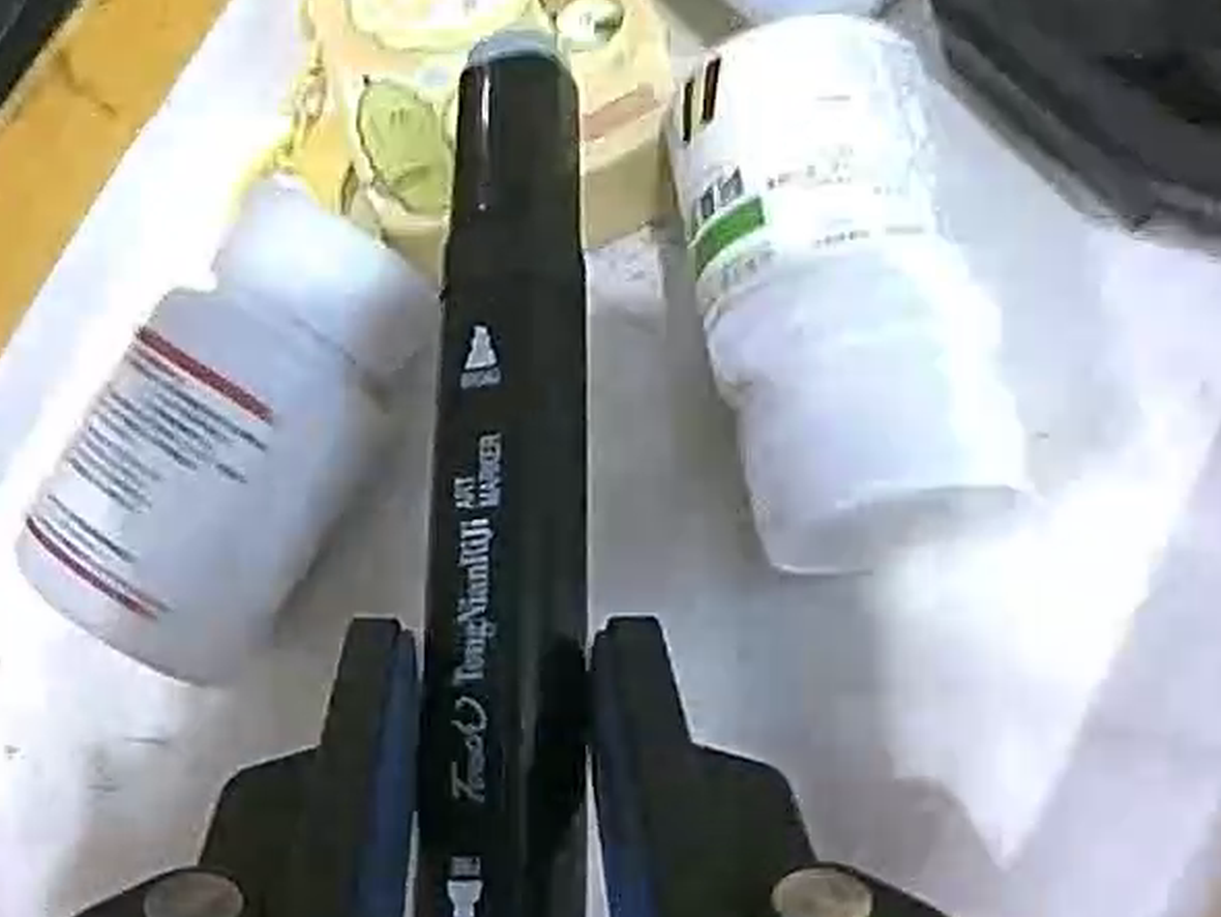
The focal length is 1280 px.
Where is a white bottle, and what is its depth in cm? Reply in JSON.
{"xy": [189, 508], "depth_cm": 14.8}
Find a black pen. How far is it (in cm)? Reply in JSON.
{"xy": [499, 758], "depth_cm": 10.9}
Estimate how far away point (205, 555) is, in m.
0.148
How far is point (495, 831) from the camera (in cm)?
10.6
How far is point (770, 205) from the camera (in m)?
0.141
